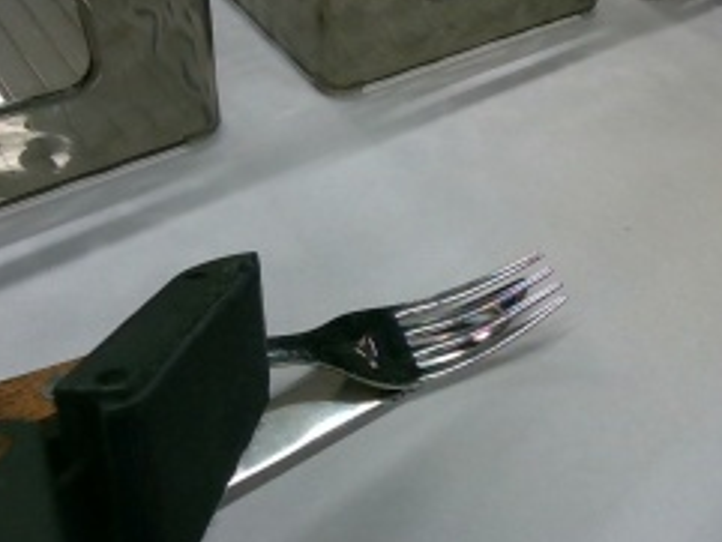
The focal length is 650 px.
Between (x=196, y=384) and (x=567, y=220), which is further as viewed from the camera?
(x=567, y=220)

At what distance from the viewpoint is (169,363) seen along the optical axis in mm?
72

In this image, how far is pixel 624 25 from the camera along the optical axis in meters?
0.282

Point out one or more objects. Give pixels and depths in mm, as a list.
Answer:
- knife [283, 429]: 153 mm
- fork [444, 324]: 172 mm

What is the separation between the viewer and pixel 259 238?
0.189 m

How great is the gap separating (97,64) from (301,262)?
0.071 m

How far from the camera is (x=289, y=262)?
18.4 cm

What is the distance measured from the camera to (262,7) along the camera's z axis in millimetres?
240

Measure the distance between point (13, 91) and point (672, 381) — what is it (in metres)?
0.207

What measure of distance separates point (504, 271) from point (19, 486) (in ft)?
0.476

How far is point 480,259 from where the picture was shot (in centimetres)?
18.9

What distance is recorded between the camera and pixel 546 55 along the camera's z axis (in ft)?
0.855

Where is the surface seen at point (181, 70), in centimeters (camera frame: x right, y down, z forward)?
(-4.9, -5.6, 18.7)

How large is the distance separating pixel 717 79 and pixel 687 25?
0.044 m

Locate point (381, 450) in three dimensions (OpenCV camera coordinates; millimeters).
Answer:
(5, 41, 151)

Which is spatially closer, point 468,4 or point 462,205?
point 462,205

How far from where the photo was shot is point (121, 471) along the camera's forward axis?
67mm
